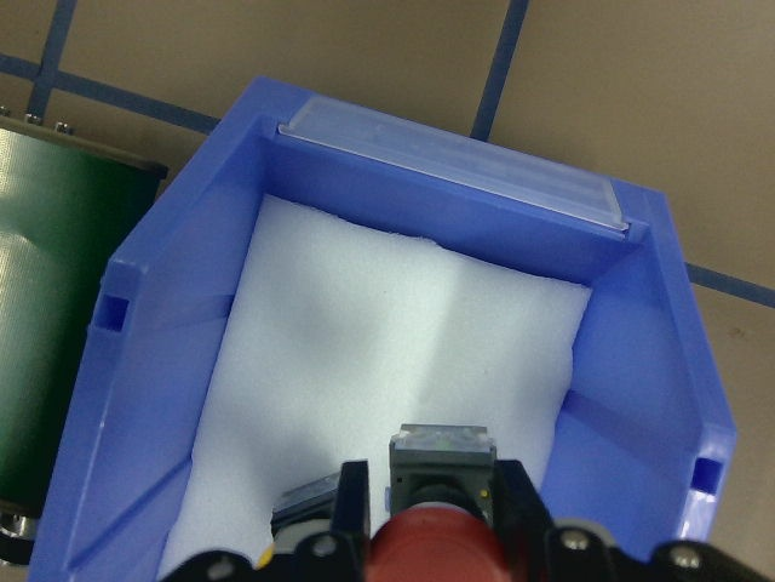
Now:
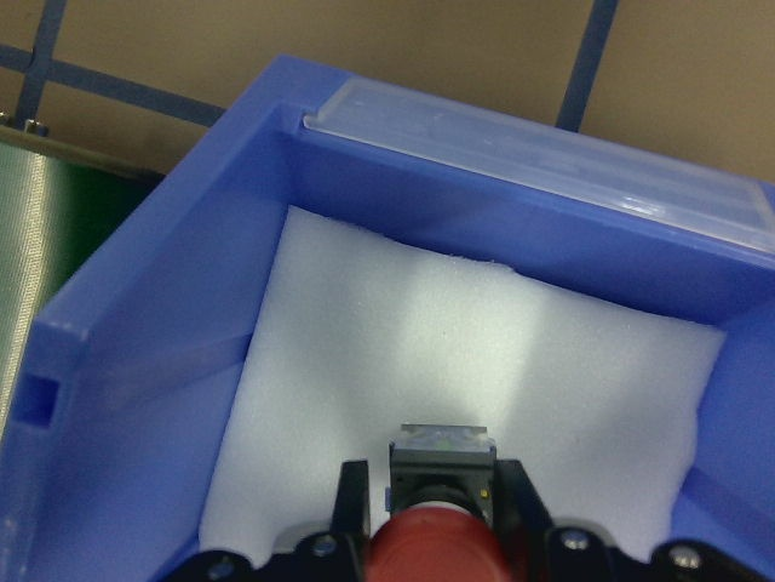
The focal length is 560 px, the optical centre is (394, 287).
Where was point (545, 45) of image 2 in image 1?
[463, 72]
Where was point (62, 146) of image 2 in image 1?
[89, 143]
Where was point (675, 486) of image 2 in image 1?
[557, 404]
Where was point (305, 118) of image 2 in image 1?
[280, 126]
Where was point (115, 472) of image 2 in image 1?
[150, 377]
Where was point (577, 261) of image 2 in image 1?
[482, 236]
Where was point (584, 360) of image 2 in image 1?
[490, 311]
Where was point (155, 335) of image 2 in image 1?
[179, 279]
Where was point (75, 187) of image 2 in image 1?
[100, 175]
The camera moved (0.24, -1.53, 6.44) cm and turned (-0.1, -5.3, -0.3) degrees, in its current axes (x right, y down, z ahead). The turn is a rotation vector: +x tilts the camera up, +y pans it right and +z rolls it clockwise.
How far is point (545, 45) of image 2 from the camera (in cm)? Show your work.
Same point in image 1: (463, 72)
Lens distortion: small
With the camera's turn undone = (463, 72) rotated by (0.1, 5.3, 0.3) degrees = (518, 68)
Parallax in x = 518 - 545 = -27 px
Pixels from centre = 518 - 394 = 124 px
Depth = (focal length * move right - pixels from centre * move ahead) / parallax = (560 * 0.24 - 124 * 6.44) / (-27) = (134.4 - 798.56) / (-27) = -664.16 / (-27) = 24.6 cm
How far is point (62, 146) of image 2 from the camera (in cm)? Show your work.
Same point in image 1: (89, 143)
Lens distortion: small
With the camera's turn undone = (89, 143) rotated by (0.1, 5.3, 0.3) degrees = (154, 147)
Parallax in x = 154 - 62 = 92 px
Pixels from centre = 154 - 394 = -240 px
Depth = (focal length * move right - pixels from centre * move ahead) / parallax = (560 * 0.24 - (-240) * 6.44) / 92 = (134.4 - (-1545.6)) / 92 = 1680 / 92 = 18.3 cm
